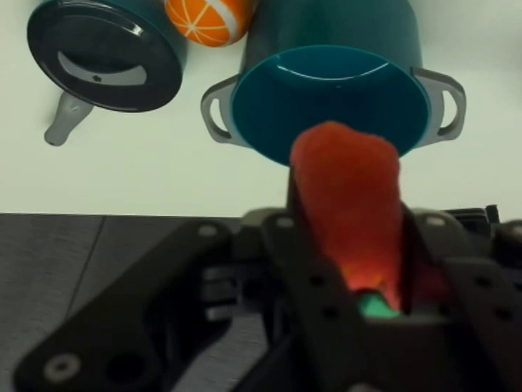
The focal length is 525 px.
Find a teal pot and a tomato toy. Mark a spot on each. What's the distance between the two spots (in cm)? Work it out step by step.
Teal pot: at (334, 15), depth ≈ 28.0 cm
Tomato toy: at (345, 190), depth ≈ 13.7 cm
Offset across the image ≈ 8.3 cm
Depth offset = 28.0 - 13.7 = 14.3 cm
Distance = √(offset across the image² + depth offset²) = √(8.3² + 14.3²) = 16.5 cm
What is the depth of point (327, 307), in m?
0.090
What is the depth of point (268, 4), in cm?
31.7
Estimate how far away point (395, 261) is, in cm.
12.9
